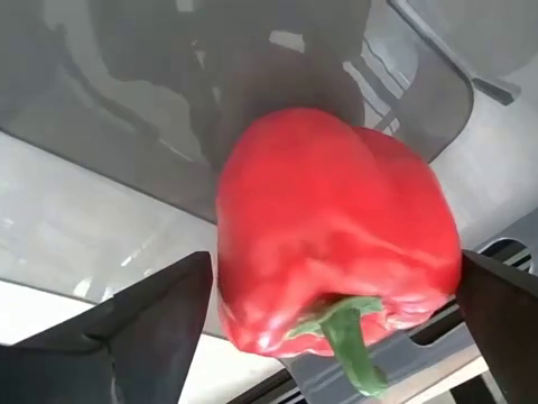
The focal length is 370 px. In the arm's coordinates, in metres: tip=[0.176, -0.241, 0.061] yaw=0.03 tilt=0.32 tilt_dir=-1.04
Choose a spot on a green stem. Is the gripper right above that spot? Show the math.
Green stem: at (346, 343)
Where the gripper would land: (333, 265)
Error right in the picture ≈ -0.001 m
Error up in the picture ≈ -0.006 m
Picture right, in the arm's axes = (cos(yaw), sin(yaw)) = (cos(0.03), sin(0.03)) = (1.000, 0.030)
Picture up, in the arm's axes = (-sin(yaw), cos(yaw)) = (-0.030, 1.000)
Move = error right × picture right + error up × picture up = -0.001 × (1.000, 0.030) + (-0.006) × (-0.030, 1.000) = (-0.001, -0.006) m
Goal = tip + move = (0.176, -0.241) + (-0.001, -0.006) = (0.175, -0.247) m
Length of the move = √((-0.001)² + (-0.006)²) = 0.006 m
Lined up (within 0.02 m)? 0.006 < 0.02, so yes
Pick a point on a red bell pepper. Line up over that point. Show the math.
Red bell pepper: at (336, 229)
Where the gripper would land: (333, 265)
Error right in the picture ≈ -0.002 m
Error up in the picture ≈ 0.022 m
Picture right, in the arm's axes = (cos(yaw), sin(yaw)) = (cos(0.03), sin(0.03)) = (1.000, 0.030)
Picture up, in the arm's axes = (-sin(yaw), cos(yaw)) = (-0.030, 1.000)
Move = error right × picture right + error up × picture up = -0.002 × (1.000, 0.030) + 0.022 × (-0.030, 1.000) = (-0.003, 0.022) m
Goal = tip + move = (0.176, -0.241) + (-0.003, 0.022) = (0.173, -0.219) m
Length of the move = √((-0.003)² + 0.022²) = 0.022 m
Lined up to begin with (within 0.02 m)? 0.022 ≥ 0.02, so no
